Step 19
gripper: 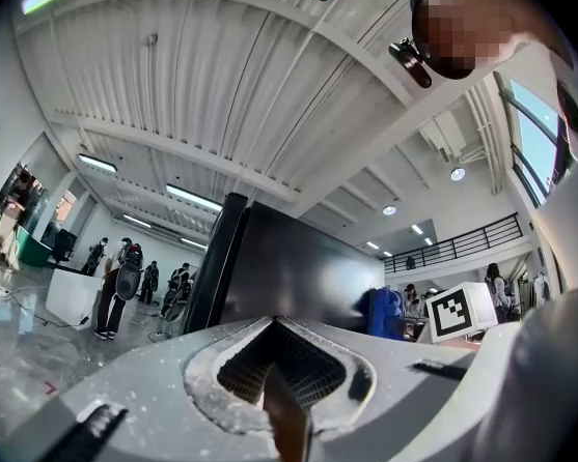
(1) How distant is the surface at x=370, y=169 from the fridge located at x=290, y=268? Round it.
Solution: about 323 cm
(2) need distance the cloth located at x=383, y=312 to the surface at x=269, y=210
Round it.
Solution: about 30 cm
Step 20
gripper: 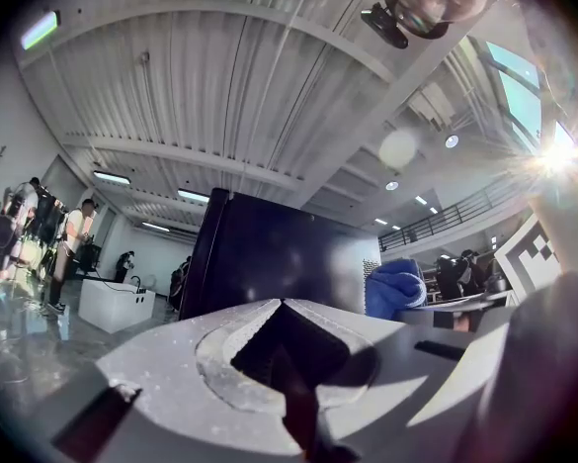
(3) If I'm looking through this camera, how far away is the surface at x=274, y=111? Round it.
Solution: about 148 cm
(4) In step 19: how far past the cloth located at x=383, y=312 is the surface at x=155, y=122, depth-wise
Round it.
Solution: about 129 cm
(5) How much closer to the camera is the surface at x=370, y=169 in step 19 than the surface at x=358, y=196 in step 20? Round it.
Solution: 128 cm
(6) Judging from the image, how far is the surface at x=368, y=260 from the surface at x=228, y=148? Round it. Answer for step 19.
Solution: about 235 cm
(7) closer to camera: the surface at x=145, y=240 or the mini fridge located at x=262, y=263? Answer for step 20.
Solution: the mini fridge located at x=262, y=263
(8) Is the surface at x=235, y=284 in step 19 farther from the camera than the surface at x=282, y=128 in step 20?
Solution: no
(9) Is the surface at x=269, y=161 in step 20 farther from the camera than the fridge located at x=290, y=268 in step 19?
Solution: yes
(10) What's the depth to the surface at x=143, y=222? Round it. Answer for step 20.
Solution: about 388 cm
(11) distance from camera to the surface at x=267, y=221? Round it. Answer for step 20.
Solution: about 26 cm
